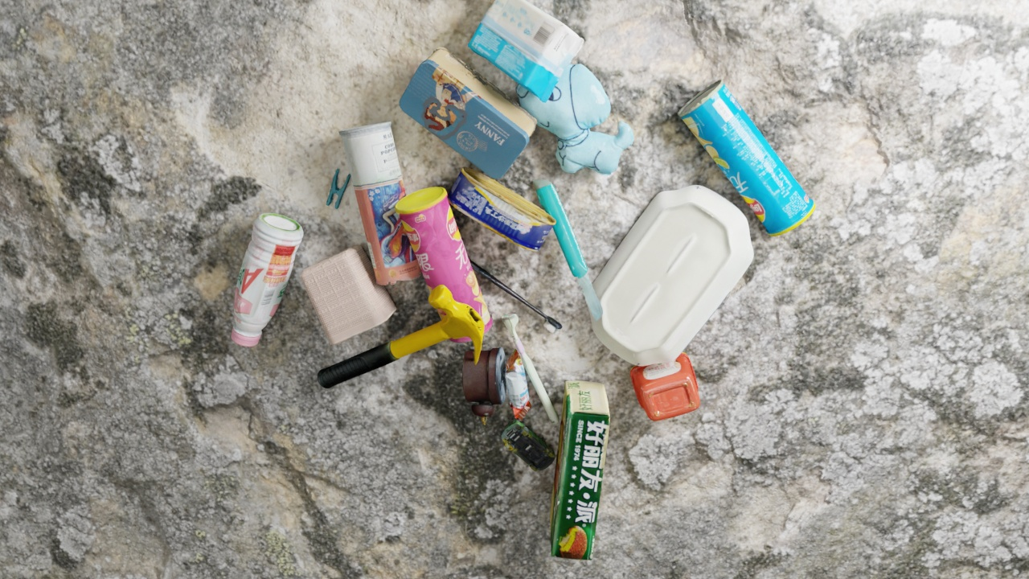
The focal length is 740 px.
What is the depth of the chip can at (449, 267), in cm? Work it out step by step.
Edges: (432, 187), (484, 331)
Physical span across the line of sight ≈ 21.1 cm
Span in pixels = √((484 - 432)² + (331 - 187)²) = 153 px
Depth = focal length · physical span / span in pixels = 740 · 21.1 / 153 = 102.1 cm
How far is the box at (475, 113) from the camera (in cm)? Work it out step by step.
Edges: (414, 73), (520, 154)
Physical span across the line of sight ≈ 17.5 cm
Span in pixels = √((520 - 414)² + (154 - 73)²) = 133 px
Depth = focal length · physical span / span in pixels = 740 · 17.5 / 133 = 97.4 cm
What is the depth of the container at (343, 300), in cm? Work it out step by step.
Edges: (331, 256), (365, 331)
Physical span across the line of sight ≈ 11.7 cm
Span in pixels = √((365 - 331)² + (331 - 256)²) = 82 px
Depth = focal length · physical span / span in pixels = 740 · 11.7 / 82 = 105.6 cm
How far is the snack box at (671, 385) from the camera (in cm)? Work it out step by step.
Edges: (636, 396), (696, 379)
Physical span across the line of sight ≈ 9.0 cm
Span in pixels = √((696 - 636)² + (396 - 379)²) = 62 px
Depth = focal length · physical span / span in pixels = 740 · 9.0 / 62 = 107.4 cm
